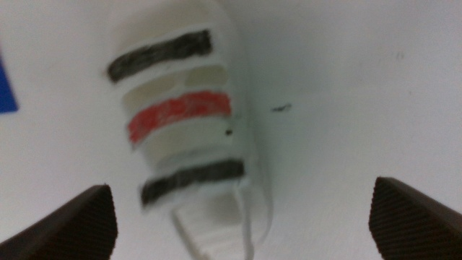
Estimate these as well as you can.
Prompt: I need to center on the shoe @ 184,130. Shift left or right?
Response: Left

Prompt: What is the depth gap between the gripper fingertips and the shoe @ 184,130, along the approach direction only? I need it in centimetres. No need to be exact.
Response: 3 cm

